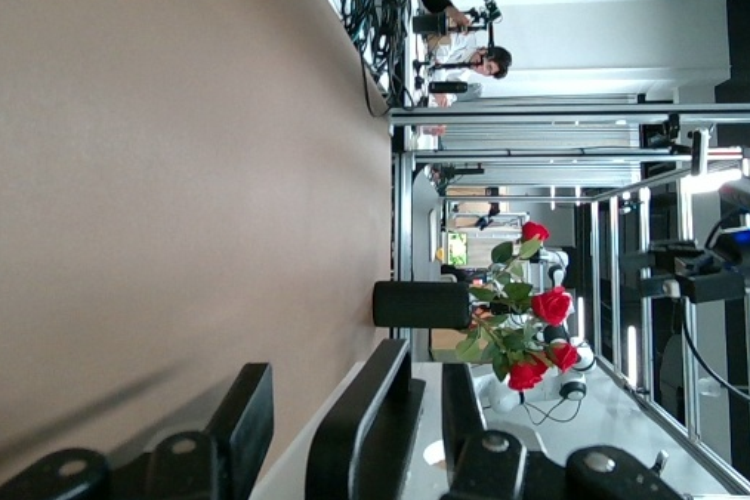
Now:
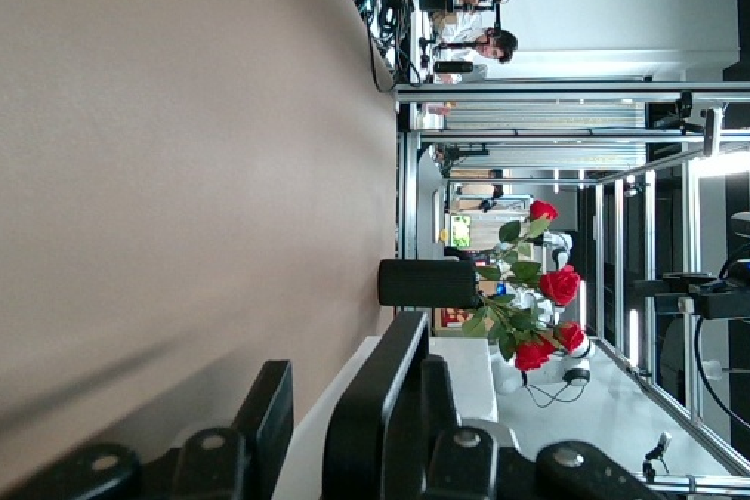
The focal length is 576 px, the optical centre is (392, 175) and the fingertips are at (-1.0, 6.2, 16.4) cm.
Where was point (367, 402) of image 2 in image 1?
[350, 428]
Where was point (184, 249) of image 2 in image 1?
[182, 276]
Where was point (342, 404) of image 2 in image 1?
[324, 426]
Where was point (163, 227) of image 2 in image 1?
[161, 255]
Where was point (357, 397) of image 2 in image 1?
[341, 423]
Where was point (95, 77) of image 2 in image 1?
[93, 111]
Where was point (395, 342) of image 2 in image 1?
[377, 367]
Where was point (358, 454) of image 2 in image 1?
[341, 475]
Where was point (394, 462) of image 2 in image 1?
[373, 485]
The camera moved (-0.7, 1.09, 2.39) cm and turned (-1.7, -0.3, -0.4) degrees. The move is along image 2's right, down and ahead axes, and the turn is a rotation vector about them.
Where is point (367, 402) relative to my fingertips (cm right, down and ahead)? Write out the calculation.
In image 1: (350, 428)
Lens distortion: small, but there's too little parallax to triangulate reliably
Depth ≈ 16.3 cm
Right of the camera = (x - centre x) × depth / focal length = (367 - 392) × 16.3 / 576 = -0.7 cm
Down from the camera = (y - centre y) × depth / focal length = (402 - 175) × 16.3 / 576 = 6.4 cm
From the fingertips = (right, down, depth) - fingertips = (-0.7, 6.4, 16.3) - (-1.0, 6.2, 16.4) = (0.3, 0.2, -0.1) cm
Between the fingers? yes
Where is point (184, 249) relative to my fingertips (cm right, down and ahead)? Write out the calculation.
In image 1: (182, 276)
Lens distortion: small
Corrected for the turn = (182, 276) rotated by (1.7, 0.3, 0.4) degrees = (186, 257)
Disparity in y = 257 - 249 = 8 px, too small to triangulate
Depth ≈ 36.7 cm
Right of the camera = (x - centre x) × depth / focal length = (184 - 392) × 36.7 / 576 = -13.3 cm
Down from the camera = (y - centre y) × depth / focal length = (249 - 175) × 36.7 / 576 = 4.7 cm
From the fingertips = (right, down, depth) - fingertips = (-13.3, 4.7, 36.7) - (-1.0, 6.2, 16.4) = (-12.3, -1.5, 20.3) cm
Between the fingers? no
